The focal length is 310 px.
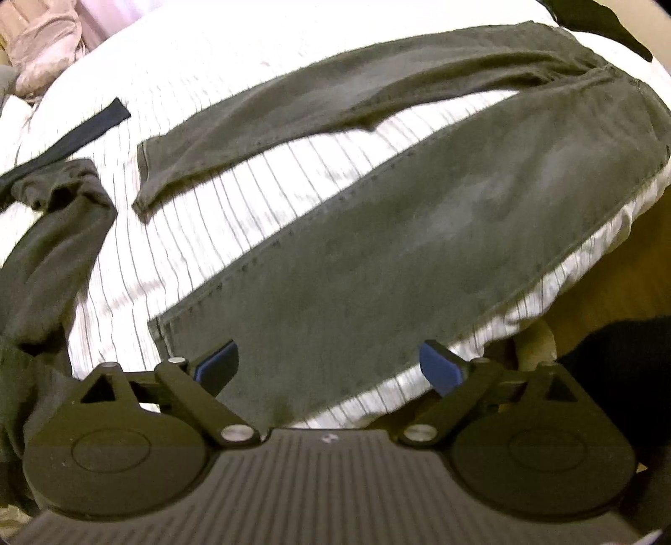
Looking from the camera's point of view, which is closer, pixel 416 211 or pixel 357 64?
pixel 416 211

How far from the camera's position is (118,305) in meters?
0.308

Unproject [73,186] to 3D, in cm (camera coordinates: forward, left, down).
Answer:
(32.1, 38.1, -13.0)

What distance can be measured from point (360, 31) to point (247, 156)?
0.377m

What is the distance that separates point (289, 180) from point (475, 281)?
0.725 feet

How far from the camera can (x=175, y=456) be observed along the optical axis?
5.0cm

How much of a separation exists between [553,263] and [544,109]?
0.225 metres

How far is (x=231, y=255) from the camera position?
31.8cm

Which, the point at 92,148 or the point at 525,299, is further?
the point at 92,148

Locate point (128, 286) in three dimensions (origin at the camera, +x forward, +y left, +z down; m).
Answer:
(0.314, 0.246, 0.013)

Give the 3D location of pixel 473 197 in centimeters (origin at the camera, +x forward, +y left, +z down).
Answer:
(28.9, -14.0, -7.9)

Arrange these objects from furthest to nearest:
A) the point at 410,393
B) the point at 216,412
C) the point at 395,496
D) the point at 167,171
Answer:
1. the point at 167,171
2. the point at 410,393
3. the point at 216,412
4. the point at 395,496

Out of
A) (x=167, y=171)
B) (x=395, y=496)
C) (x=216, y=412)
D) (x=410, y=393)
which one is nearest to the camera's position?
(x=395, y=496)

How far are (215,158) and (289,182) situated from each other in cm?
10.5

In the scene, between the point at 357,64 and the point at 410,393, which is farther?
the point at 357,64

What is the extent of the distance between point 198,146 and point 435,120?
303 mm

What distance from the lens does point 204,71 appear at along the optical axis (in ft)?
1.620

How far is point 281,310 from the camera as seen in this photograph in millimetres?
277

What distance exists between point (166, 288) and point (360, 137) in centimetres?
28.8

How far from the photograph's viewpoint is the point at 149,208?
34.7 cm

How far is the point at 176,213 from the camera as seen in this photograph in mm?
339

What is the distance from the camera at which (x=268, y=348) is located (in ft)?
0.873

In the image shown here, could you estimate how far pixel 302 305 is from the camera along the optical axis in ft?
0.903
